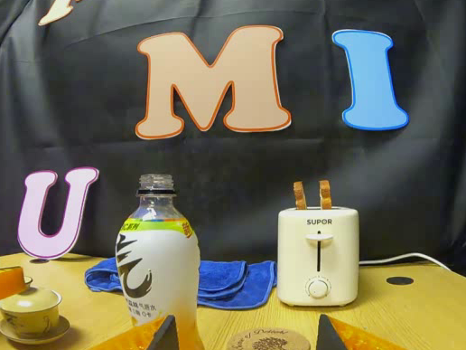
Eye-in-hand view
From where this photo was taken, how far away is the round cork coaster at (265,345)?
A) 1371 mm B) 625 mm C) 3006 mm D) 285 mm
D) 285 mm
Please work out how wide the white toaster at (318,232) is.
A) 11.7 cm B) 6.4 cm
A) 11.7 cm
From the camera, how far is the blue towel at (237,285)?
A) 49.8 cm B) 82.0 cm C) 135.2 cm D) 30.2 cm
A) 49.8 cm
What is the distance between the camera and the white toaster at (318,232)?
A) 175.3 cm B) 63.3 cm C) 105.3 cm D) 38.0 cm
D) 38.0 cm
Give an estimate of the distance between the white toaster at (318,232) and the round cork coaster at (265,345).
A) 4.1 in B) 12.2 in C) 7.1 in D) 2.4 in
C) 7.1 in
